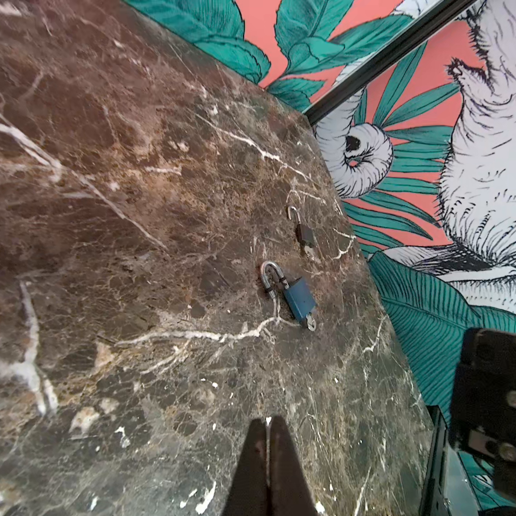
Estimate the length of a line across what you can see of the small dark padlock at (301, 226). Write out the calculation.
Physical size: about 8.2 cm
Edge pixels: (293, 206), (314, 256)
Size in pixels = sqrt((314 - 293)^2 + (256 - 206)^2) = 54 px
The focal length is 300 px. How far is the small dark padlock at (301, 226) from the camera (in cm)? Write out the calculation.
Depth = focal length * physical size / size in pixels = 300 * 8.2 / 54 = 45.6 cm
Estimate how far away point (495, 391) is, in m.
0.152
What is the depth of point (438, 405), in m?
0.701
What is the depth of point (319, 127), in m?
0.794
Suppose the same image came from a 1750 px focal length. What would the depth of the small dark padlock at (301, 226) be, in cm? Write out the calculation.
Depth = focal length * physical size / size in pixels = 1750 * 8.2 / 54 = 265.7 cm
